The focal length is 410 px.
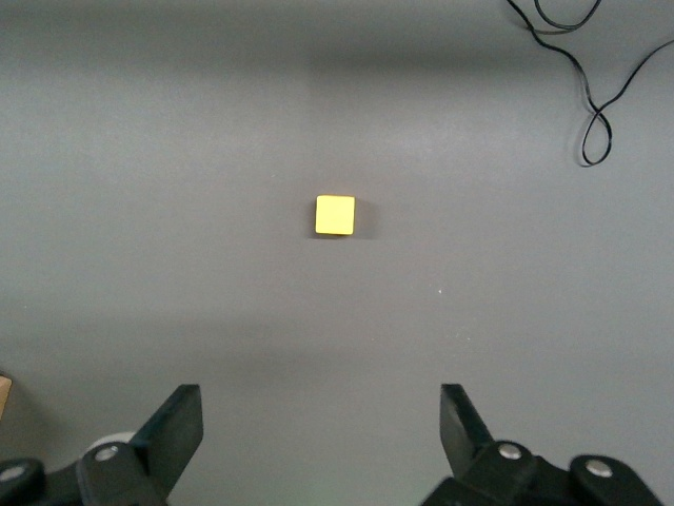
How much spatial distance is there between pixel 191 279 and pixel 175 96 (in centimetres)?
27.0

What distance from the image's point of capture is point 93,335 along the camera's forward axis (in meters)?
0.643

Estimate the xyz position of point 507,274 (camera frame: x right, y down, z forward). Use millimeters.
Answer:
(248, 30, 603)

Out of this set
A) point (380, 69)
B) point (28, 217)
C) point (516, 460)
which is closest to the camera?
point (516, 460)

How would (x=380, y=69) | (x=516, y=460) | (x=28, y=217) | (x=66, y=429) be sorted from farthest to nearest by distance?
(x=66, y=429) > (x=28, y=217) > (x=380, y=69) > (x=516, y=460)

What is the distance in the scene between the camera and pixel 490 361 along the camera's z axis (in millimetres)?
624

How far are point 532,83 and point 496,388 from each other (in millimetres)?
451

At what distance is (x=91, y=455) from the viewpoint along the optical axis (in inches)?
4.12

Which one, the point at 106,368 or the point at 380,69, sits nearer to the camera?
the point at 380,69

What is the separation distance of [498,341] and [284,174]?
40.7 cm

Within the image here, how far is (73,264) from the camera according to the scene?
2.057 feet

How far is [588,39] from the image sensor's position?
55.1cm

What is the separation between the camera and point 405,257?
606 mm

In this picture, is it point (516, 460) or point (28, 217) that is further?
point (28, 217)

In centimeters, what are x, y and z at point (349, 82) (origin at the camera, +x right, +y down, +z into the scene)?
(1.3, -24.2, 57.2)

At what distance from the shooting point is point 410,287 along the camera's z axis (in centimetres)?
61.2

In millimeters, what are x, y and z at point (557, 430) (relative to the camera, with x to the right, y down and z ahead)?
(343, 277, 636)

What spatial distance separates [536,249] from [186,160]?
530 mm

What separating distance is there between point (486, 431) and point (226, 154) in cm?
55.5

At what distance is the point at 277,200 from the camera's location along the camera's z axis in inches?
23.63

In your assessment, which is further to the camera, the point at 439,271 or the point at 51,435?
the point at 51,435

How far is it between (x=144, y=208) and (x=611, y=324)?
2.373 ft

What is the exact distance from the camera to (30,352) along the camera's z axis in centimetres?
65.1
